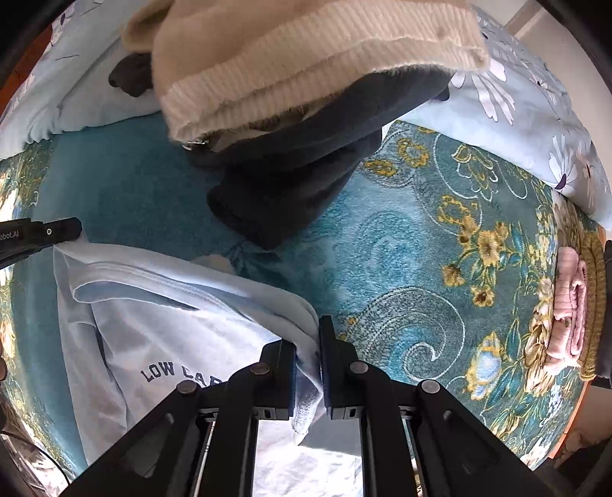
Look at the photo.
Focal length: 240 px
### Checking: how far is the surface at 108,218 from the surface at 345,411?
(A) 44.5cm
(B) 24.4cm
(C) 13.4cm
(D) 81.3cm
(B)

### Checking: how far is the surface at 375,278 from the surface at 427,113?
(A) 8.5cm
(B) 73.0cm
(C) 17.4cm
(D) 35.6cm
(C)

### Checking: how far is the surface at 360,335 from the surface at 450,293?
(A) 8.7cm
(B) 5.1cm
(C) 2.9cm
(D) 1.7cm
(A)

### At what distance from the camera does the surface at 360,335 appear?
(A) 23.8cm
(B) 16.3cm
(B)

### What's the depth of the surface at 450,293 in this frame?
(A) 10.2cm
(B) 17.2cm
(B)

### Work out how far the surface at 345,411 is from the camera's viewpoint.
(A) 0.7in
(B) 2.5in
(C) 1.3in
(B)

